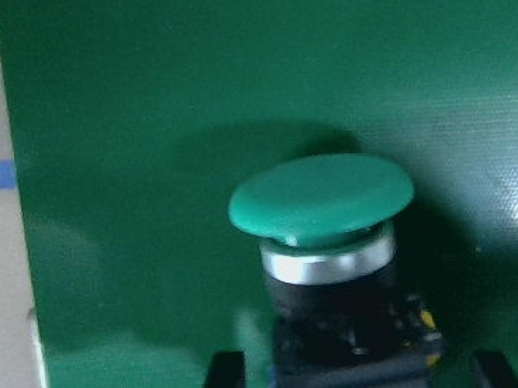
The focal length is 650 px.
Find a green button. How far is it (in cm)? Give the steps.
Location: (314, 201)
Edge pixels: (231, 201), (408, 201)
Size in the image = 408 - 231 = 177 px
Physical size ≈ 4.0 cm
Depth = focal length × physical size / size in the image = 650 × 4.0 / 177 = 14.7 cm
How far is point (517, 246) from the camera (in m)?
0.16
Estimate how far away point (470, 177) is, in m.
0.16
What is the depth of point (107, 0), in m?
0.15
